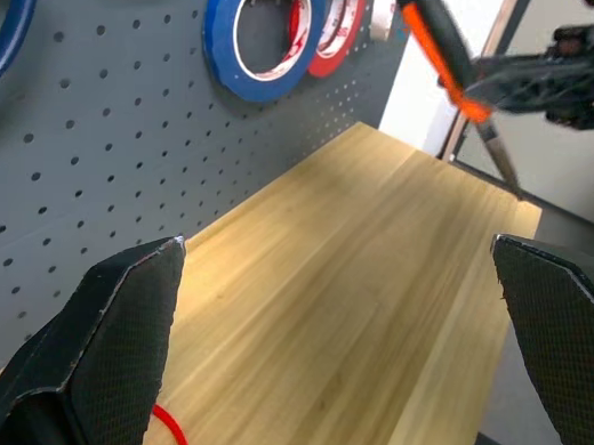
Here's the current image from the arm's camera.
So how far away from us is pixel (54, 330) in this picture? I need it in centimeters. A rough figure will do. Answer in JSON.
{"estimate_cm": 7}

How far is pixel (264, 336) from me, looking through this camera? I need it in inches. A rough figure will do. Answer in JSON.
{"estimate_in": 15}

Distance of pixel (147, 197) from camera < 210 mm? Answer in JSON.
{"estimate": false}

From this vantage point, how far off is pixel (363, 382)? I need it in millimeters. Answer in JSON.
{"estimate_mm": 363}

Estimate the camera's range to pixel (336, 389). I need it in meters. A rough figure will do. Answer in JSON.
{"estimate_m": 0.35}

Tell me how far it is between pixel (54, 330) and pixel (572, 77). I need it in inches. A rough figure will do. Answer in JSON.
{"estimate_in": 10}

